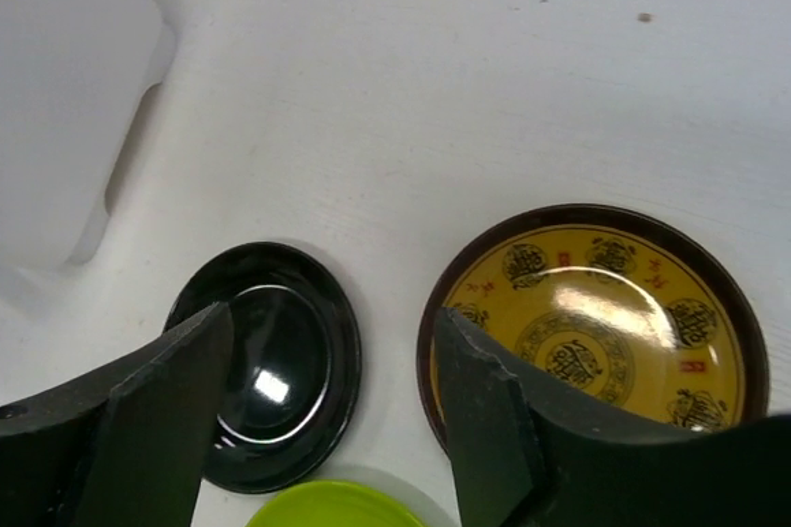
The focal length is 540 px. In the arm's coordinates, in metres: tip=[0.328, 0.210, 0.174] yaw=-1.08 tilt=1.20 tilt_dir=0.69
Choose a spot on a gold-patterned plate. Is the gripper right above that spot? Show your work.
Gold-patterned plate: pixel (594, 292)
Spot straight below the gripper: (472, 362)
Error right in the image ≈ 0.063 m
Error up in the image ≈ 0.031 m
Image right, in the arm's axes = (cos(yaw), sin(yaw)) = (cos(-1.08), sin(-1.08)) = (0.471, -0.882)
Image up, in the arm's axes = (-sin(yaw), cos(yaw)) = (0.882, 0.471)
Move = error right × image right + error up × image up = 0.063 × (0.471, -0.882) + 0.031 × (0.882, 0.471) = (0.057, -0.041) m
New position = tip + move = (0.328, 0.210) + (0.057, -0.041) = (0.385, 0.169) m
Length of the move = √(0.057² + (-0.041)²) = 0.070 m
Lined up (within 0.02 m)? 0.070 ≥ 0.02, so no
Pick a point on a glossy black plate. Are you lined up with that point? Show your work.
Glossy black plate: pixel (294, 374)
Spot straight below the gripper: (472, 362)
Error right in the image ≈ -0.107 m
Error up in the image ≈ -0.005 m
Image right, in the arm's axes = (cos(yaw), sin(yaw)) = (cos(-1.08), sin(-1.08)) = (0.471, -0.882)
Image up, in the arm's axes = (-sin(yaw), cos(yaw)) = (0.882, 0.471)
Move = error right × image right + error up × image up = -0.107 × (0.471, -0.882) + (-0.005) × (0.882, 0.471) = (-0.055, 0.092) m
New position = tip + move = (0.328, 0.210) + (-0.055, 0.092) = (0.273, 0.302) m
Length of the move = √((-0.055)² + 0.092²) = 0.107 m
Lined up (within 0.02 m)? 0.107 ≥ 0.02, so no
